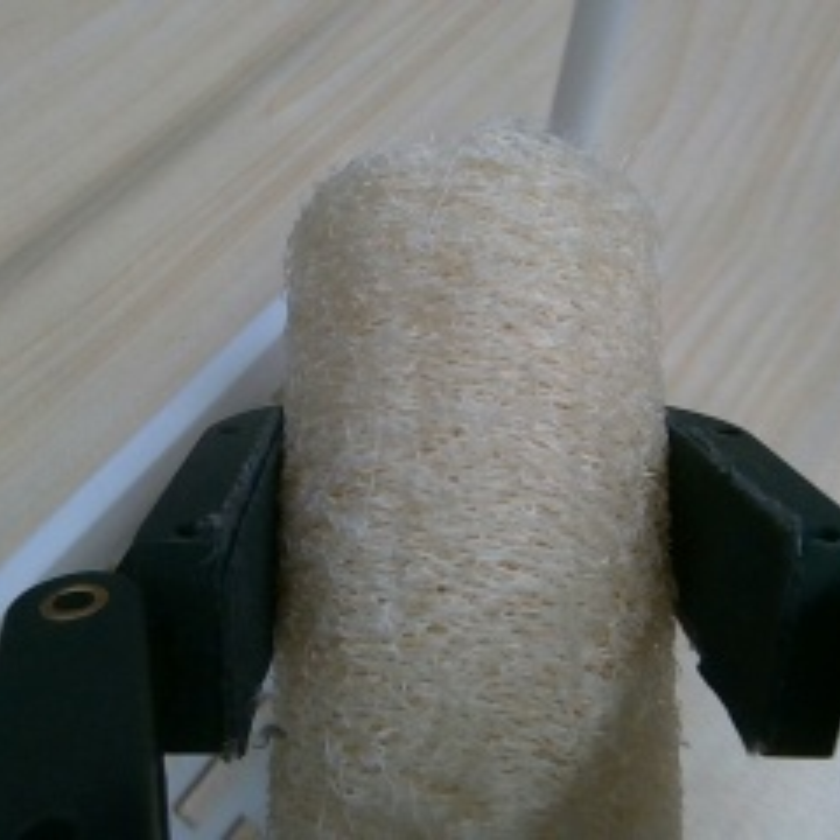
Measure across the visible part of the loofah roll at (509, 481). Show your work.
Real size ≈ 4.4 cm
Edges: (285, 481), (663, 481)
Size in the image = 663 − 285 = 378 px
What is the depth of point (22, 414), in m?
0.151
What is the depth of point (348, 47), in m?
0.203
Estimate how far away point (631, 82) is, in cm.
19.9
